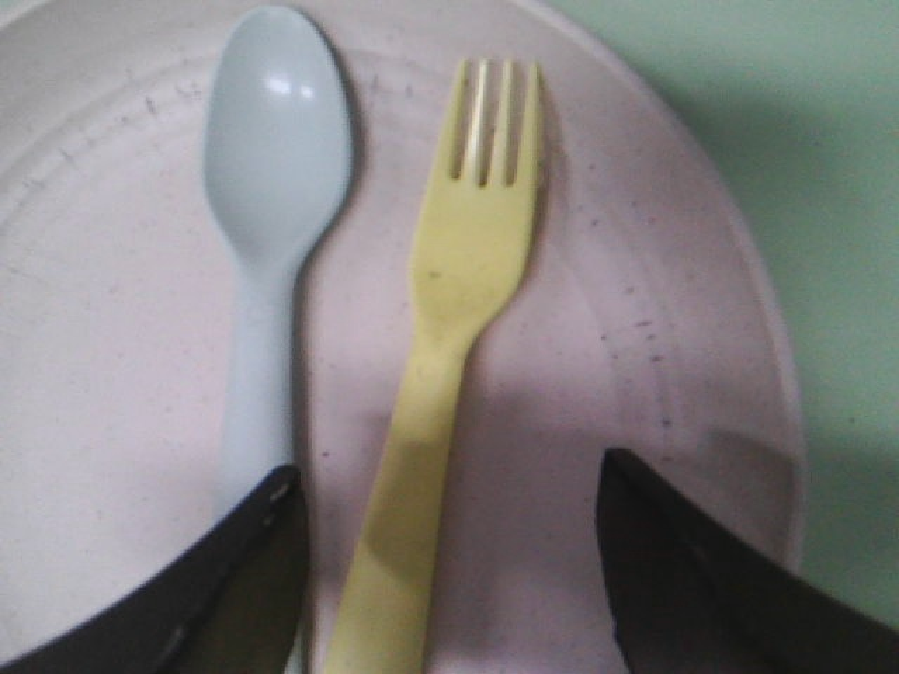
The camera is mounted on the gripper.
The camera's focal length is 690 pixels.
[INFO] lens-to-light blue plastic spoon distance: 14.6 cm
